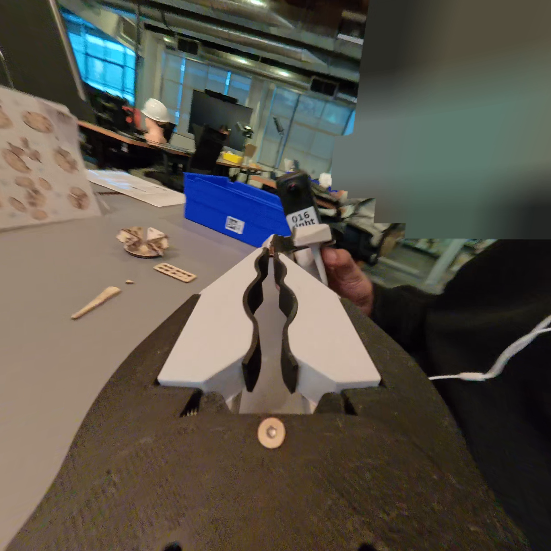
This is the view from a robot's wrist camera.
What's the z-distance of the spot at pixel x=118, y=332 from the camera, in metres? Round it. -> 0.21 metres.
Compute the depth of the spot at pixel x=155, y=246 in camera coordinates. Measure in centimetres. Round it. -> 34 centimetres.
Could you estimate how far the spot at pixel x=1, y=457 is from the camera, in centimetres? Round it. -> 12 centimetres.
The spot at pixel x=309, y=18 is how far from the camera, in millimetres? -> 3536 millimetres.
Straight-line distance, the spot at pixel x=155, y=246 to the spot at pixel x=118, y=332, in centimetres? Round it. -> 16 centimetres.
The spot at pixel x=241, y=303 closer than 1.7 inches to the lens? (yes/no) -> No.
